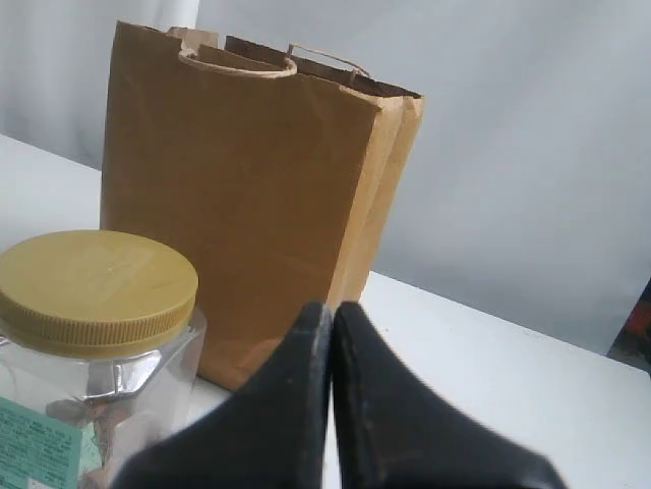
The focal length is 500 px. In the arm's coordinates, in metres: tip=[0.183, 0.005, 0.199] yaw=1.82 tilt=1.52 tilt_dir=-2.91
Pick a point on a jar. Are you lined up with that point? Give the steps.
Jar: pixel (93, 336)
Spot straight below the gripper: below the image
Error right in the image ≈ -0.084 m
Error up in the image ≈ 0.085 m
Image right, in the arm's axes = (cos(yaw), sin(yaw)) = (cos(1.82), sin(1.82)) = (-0.247, 0.969)
Image up, in the arm's axes = (-sin(yaw), cos(yaw)) = (-0.969, -0.247)
Move = error right × image right + error up × image up = -0.084 × (-0.247, 0.969) + 0.085 × (-0.969, -0.247) = (-0.062, -0.102) m
New position = tip + move = (0.183, 0.005) + (-0.062, -0.102) = (0.121, -0.097) m
Length of the move = √((-0.062)² + (-0.102)²) = 0.119 m
Lined up (within 0.02 m)? 0.119 ≥ 0.02, so no
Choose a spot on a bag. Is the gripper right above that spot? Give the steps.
Bag: pixel (244, 193)
Spot straight below the gripper: below the image
Error right in the image ≈ -0.043 m
Error up in the image ≈ 0.251 m
Image right, in the arm's axes = (cos(yaw), sin(yaw)) = (cos(1.82), sin(1.82)) = (-0.247, 0.969)
Image up, in the arm's axes = (-sin(yaw), cos(yaw)) = (-0.969, -0.247)
Move = error right × image right + error up × image up = -0.043 × (-0.247, 0.969) + 0.251 × (-0.969, -0.247) = (-0.233, -0.104) m
New position = tip + move = (0.183, 0.005) + (-0.233, -0.104) = (-0.050, -0.099) m
Length of the move = √((-0.233)² + (-0.104)²) = 0.255 m
Lined up (within 0.02 m)? 0.255 ≥ 0.02, so no
